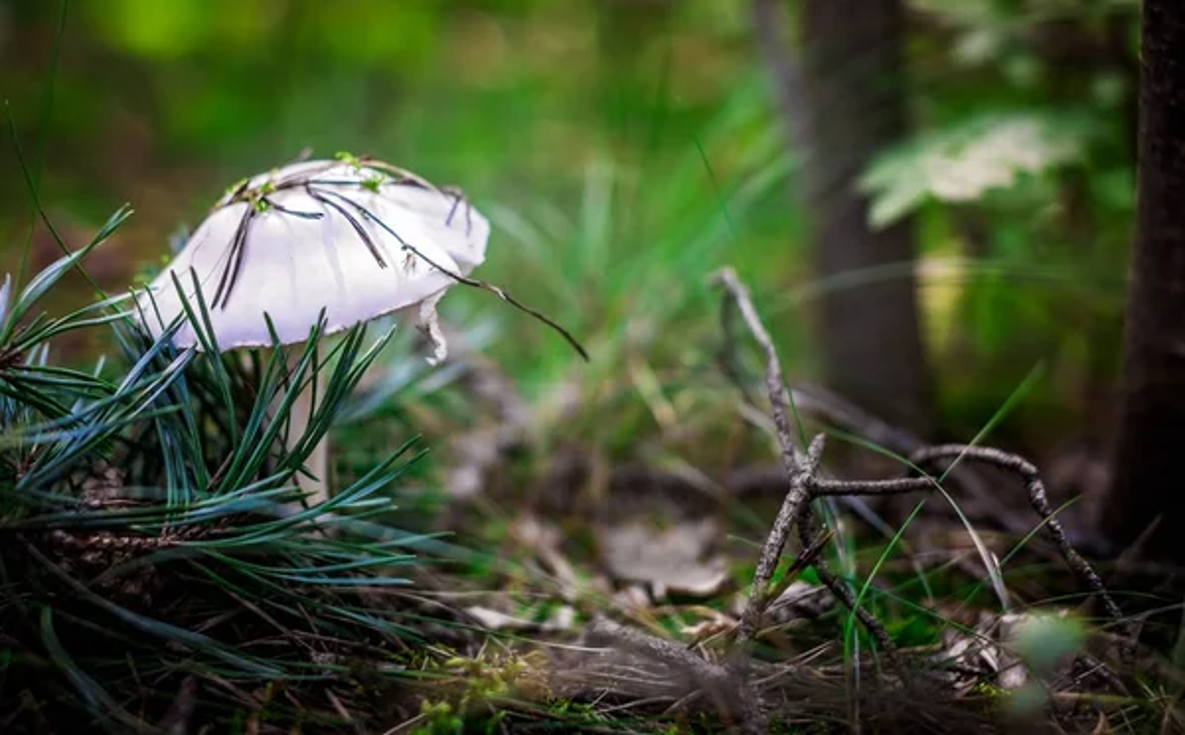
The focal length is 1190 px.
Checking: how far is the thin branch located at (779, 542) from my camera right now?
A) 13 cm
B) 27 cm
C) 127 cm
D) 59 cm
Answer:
B) 27 cm
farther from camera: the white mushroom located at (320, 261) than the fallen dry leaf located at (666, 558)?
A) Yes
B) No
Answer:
B) No
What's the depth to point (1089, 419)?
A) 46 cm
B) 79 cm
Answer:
A) 46 cm
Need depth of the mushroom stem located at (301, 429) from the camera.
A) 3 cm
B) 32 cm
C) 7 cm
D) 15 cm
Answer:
B) 32 cm
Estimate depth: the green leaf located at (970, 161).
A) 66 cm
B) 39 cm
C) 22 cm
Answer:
B) 39 cm
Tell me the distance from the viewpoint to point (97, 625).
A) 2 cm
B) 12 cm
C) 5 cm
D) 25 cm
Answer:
D) 25 cm
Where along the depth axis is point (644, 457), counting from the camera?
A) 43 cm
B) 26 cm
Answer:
A) 43 cm
